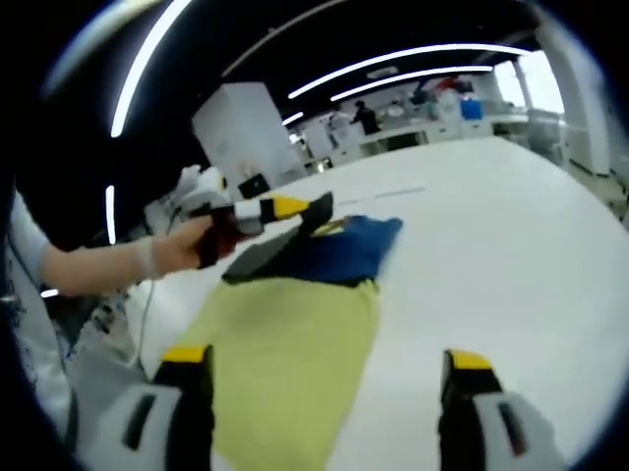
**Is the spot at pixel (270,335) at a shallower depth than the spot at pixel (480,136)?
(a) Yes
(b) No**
a

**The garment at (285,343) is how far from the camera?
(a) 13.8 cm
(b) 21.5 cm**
b

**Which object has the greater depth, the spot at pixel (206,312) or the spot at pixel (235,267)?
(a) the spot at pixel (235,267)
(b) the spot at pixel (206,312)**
a

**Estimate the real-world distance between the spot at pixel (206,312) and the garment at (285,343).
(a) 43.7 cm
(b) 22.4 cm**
b

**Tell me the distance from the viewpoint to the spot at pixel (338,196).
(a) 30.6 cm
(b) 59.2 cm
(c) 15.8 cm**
b

